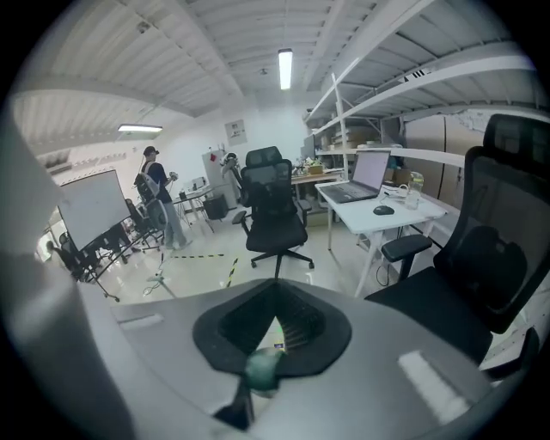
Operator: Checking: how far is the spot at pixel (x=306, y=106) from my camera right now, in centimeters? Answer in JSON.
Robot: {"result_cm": 274.9}
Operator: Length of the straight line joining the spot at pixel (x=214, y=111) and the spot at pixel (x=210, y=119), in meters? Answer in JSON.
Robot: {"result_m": 0.241}
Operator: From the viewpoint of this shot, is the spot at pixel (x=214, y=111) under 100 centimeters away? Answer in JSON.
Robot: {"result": false}
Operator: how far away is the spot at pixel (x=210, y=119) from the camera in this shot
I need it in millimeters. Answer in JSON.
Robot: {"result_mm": 2762}
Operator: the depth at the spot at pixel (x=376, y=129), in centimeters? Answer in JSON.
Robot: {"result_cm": 125.8}
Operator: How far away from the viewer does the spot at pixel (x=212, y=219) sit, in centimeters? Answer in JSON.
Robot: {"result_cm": 291.7}
